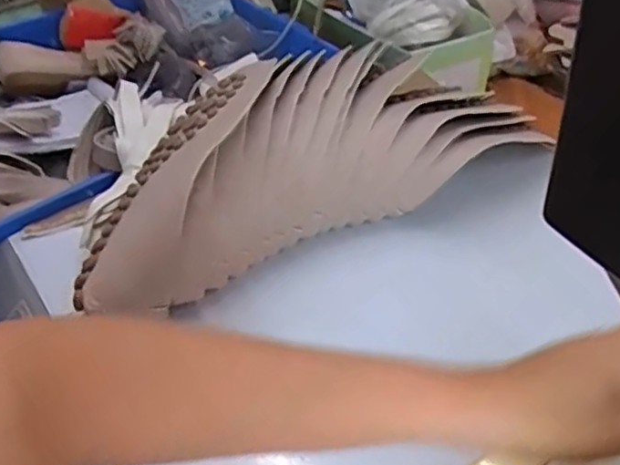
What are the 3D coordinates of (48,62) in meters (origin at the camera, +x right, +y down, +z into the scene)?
(-0.362, -0.236, 0.929)

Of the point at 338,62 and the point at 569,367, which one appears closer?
the point at 569,367

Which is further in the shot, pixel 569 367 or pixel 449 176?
pixel 449 176

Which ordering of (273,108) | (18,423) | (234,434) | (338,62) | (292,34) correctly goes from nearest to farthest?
(18,423)
(234,434)
(273,108)
(338,62)
(292,34)

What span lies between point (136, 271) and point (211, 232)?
0.063 meters

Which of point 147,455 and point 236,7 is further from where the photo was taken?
point 236,7

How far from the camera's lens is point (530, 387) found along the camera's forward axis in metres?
0.291

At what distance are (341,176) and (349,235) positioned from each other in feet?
0.198

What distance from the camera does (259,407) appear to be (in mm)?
297

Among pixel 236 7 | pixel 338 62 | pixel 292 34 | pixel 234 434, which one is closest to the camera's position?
pixel 234 434

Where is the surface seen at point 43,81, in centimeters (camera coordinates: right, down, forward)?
(-36.7, -20.7, 92.2)

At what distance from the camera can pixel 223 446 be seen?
31.5 cm

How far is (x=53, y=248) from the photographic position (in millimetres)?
619

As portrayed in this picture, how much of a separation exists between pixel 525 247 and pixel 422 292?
0.100 metres

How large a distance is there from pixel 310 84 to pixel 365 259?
0.531 ft

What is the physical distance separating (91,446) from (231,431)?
6.4 cm

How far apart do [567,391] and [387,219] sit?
319 mm

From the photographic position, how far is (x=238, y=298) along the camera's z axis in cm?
56.0

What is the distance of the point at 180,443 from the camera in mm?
311

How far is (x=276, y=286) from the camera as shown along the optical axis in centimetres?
57.1

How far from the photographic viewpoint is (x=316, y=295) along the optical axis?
586mm

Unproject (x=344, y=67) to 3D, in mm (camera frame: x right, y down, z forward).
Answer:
(31, -150, 605)

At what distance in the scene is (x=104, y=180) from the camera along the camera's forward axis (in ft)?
2.063
